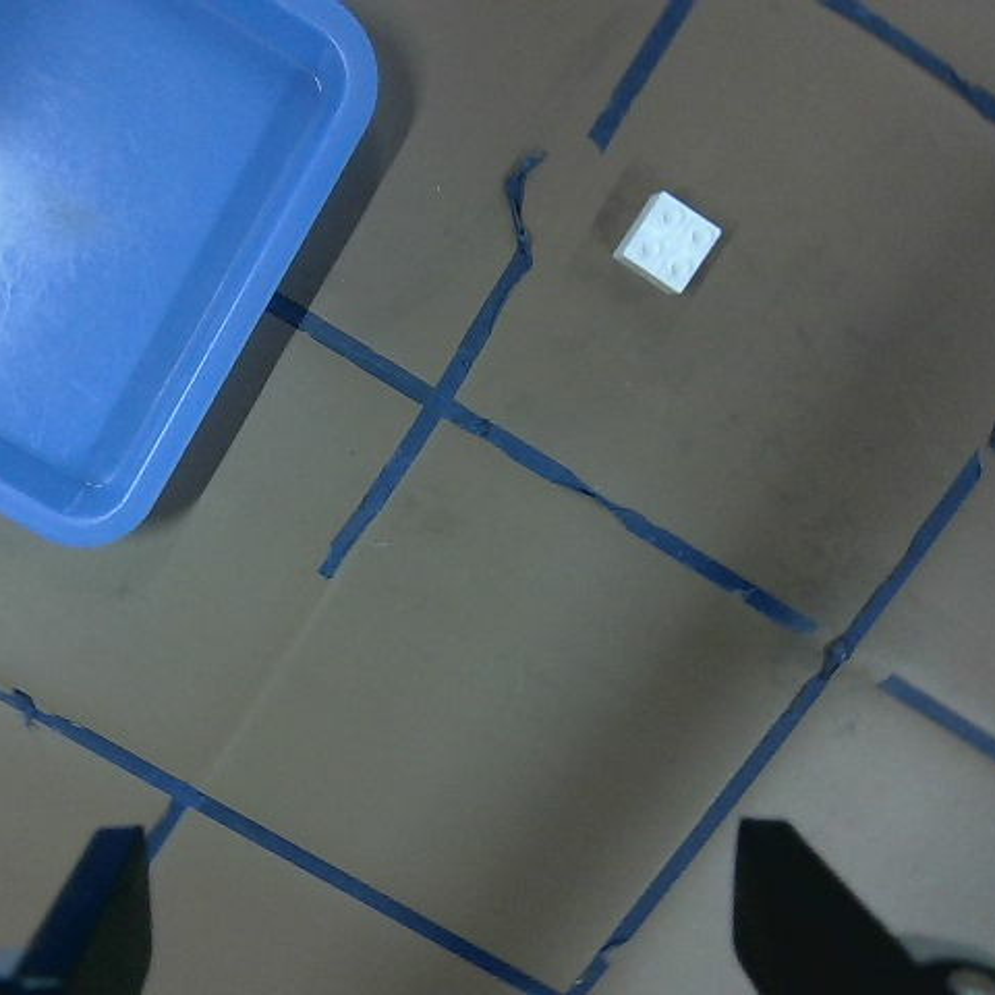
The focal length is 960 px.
If this photo were printed and then turned round through a half circle, which side would the blue tray near (3, 229) be on, left or right? Answer in JSON.

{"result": "right"}

Hooking the blue tray near (3, 229) and towing it rightward across the picture would take it which way, toward the centre or away from the centre? Answer in JSON.

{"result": "toward the centre"}

